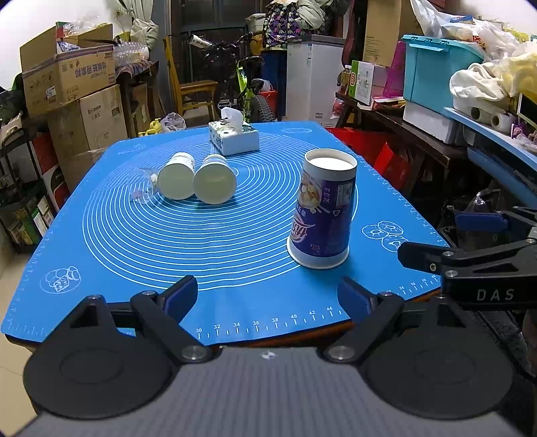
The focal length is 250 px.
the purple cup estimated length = 13.8 centimetres
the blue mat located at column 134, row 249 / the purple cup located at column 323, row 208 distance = 25.4 centimetres
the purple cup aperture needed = 6.3 centimetres
